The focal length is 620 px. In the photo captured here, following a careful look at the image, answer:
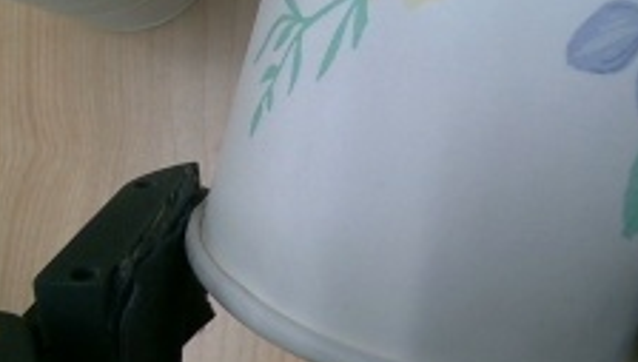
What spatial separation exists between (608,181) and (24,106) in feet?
0.719

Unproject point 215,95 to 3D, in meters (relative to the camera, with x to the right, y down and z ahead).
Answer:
(-0.036, -0.030, 0.222)

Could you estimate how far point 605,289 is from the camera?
62 mm

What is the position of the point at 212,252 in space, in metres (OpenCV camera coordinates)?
(-0.012, 0.008, 0.070)

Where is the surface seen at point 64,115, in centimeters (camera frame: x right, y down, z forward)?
(-9.2, -2.4, 22.8)

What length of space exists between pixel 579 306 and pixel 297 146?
32mm

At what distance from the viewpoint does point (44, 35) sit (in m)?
0.226

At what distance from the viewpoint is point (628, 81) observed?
0.057 meters

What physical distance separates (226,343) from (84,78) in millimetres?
109

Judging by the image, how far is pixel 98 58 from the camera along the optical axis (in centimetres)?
22.5

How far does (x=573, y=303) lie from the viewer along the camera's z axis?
0.197 ft

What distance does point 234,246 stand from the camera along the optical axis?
66 millimetres

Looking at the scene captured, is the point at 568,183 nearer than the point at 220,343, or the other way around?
the point at 568,183

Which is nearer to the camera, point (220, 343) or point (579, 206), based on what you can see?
point (579, 206)

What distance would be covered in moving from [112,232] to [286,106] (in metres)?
0.030

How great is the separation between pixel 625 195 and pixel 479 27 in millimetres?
23

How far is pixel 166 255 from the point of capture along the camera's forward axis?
0.080 meters

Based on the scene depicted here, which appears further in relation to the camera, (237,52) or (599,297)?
(237,52)

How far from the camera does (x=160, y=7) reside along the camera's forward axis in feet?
0.675

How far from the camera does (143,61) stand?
22.3 cm

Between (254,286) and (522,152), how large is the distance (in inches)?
1.17
